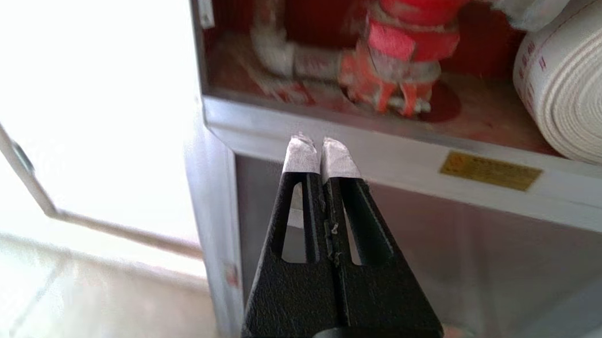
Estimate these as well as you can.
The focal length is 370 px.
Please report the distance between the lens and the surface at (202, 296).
about 122.0 centimetres
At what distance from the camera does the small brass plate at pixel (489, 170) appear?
about 38.7 centimetres
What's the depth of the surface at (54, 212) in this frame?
about 115.5 centimetres
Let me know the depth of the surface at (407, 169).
about 40.8 centimetres
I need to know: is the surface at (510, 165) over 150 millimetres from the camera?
yes
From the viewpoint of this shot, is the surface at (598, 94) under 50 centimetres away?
yes
